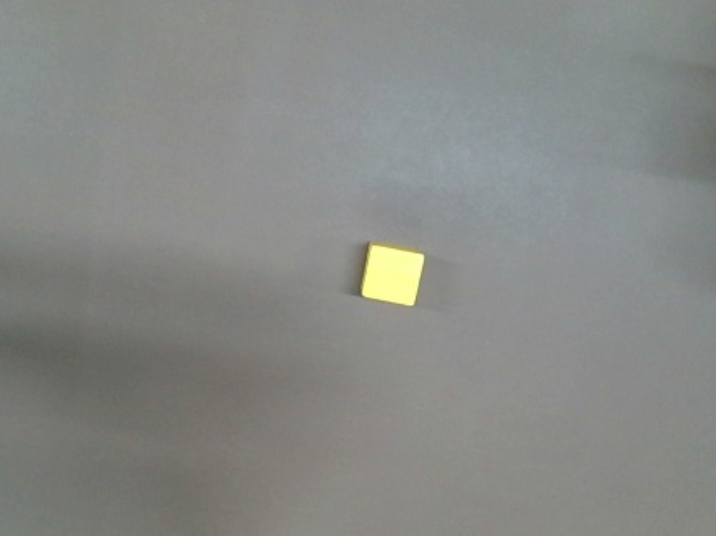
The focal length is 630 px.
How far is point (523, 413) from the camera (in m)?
0.65
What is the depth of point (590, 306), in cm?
62.2
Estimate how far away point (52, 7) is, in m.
0.58
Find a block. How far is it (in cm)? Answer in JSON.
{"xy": [392, 275], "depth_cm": 58.0}
